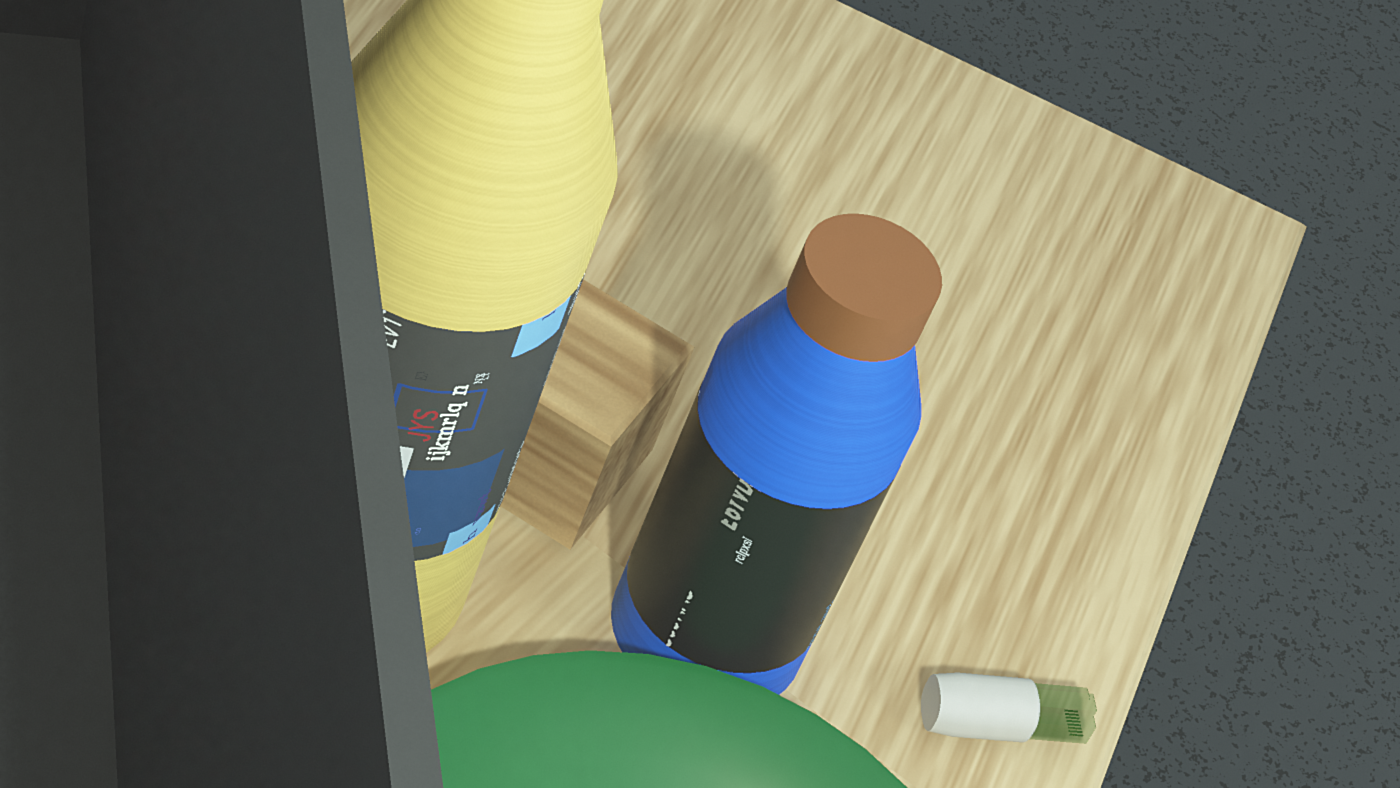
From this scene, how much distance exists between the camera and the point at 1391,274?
2.128 meters

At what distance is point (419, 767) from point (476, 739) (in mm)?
264

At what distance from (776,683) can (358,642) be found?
29.1 cm

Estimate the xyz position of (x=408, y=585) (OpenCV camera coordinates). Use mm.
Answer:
(-41, 27, 456)

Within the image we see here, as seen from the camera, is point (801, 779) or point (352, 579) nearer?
point (352, 579)

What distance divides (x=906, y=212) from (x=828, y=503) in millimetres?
201

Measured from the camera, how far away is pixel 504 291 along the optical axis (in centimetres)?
63.0

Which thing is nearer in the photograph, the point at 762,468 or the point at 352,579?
the point at 352,579

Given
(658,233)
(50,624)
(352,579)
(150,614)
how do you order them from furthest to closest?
(658,233)
(50,624)
(150,614)
(352,579)

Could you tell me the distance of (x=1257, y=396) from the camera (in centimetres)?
201.3

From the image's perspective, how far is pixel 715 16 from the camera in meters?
0.903

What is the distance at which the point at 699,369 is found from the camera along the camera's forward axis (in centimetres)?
81.1

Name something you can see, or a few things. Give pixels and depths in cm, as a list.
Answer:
- plug (1006, 709): 74.7 cm

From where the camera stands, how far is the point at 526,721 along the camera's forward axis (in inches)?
27.75

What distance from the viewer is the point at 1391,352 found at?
2.076 metres

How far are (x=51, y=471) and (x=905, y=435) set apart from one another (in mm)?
196

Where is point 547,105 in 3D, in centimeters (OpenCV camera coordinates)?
(-2.9, -5.5, 60.8)

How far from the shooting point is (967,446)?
0.819 m
